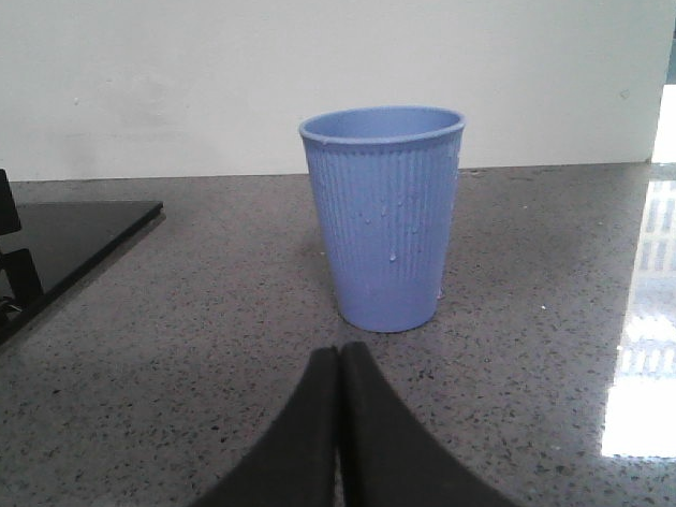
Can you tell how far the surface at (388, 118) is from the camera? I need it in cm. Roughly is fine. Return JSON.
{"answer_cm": 30}
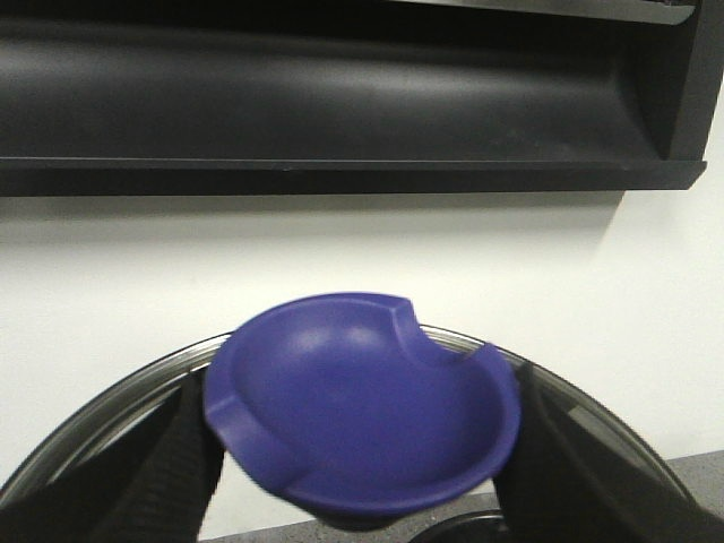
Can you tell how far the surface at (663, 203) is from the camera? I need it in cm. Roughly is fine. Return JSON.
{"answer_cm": 51}
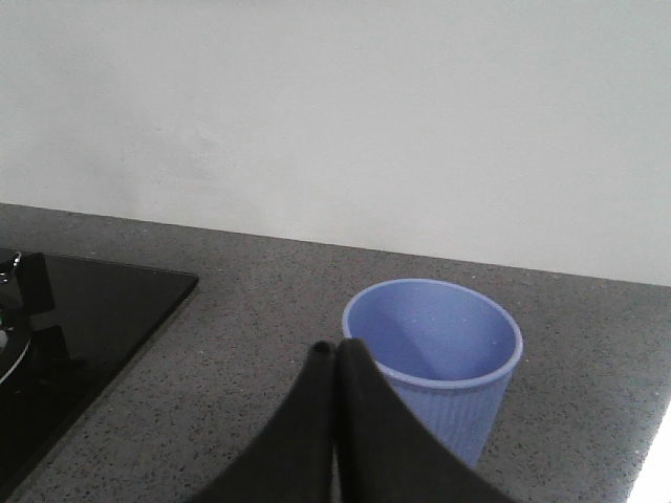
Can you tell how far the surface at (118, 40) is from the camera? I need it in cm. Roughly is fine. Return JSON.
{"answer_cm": 50}
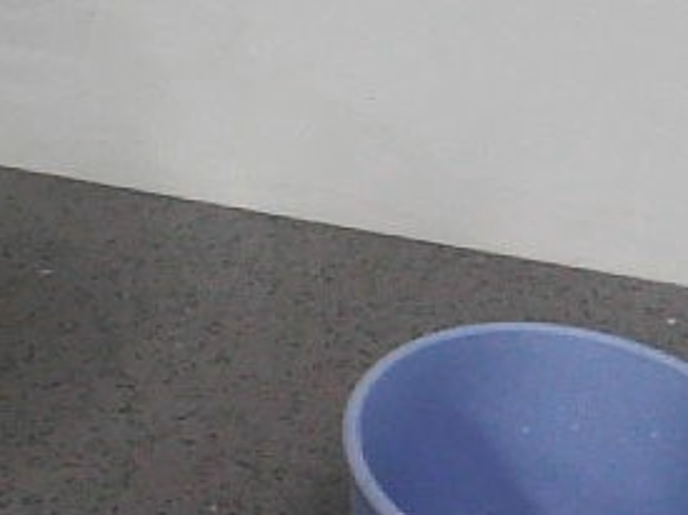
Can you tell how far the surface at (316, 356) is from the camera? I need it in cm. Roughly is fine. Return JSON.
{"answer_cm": 44}
